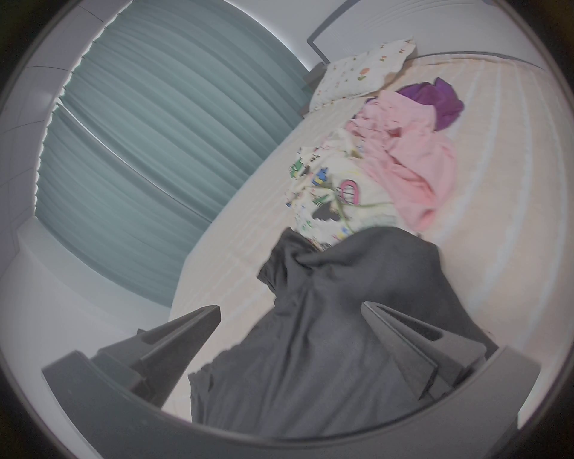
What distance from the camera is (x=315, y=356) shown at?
15.7cm

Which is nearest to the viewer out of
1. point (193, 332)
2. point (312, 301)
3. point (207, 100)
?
point (193, 332)

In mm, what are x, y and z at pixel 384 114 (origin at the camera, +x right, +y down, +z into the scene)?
(174, -204, 208)

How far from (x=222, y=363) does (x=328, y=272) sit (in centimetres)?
28.6

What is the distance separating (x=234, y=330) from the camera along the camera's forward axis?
0.969 feet

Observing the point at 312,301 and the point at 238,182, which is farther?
the point at 238,182

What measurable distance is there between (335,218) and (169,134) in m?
1.513

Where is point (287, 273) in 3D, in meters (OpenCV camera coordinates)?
(0.001, 0.072, 0.248)

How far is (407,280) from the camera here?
133 mm

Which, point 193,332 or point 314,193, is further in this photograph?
point 314,193

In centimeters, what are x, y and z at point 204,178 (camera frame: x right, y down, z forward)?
(-74.6, -46.1, 125.9)

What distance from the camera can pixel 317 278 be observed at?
209 millimetres

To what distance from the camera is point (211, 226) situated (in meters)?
1.116

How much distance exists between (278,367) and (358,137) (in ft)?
1.242

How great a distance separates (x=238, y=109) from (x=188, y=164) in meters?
0.639

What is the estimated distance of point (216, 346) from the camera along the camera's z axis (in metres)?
0.302

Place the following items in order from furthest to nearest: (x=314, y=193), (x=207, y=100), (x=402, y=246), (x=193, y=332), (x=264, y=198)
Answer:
1. (x=207, y=100)
2. (x=264, y=198)
3. (x=314, y=193)
4. (x=402, y=246)
5. (x=193, y=332)

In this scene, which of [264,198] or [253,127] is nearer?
[264,198]

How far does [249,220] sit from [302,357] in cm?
47.5

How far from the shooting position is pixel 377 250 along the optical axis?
16.2 centimetres

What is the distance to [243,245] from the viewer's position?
1.595 feet

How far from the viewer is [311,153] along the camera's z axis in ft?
0.967

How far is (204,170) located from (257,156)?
19.52 inches
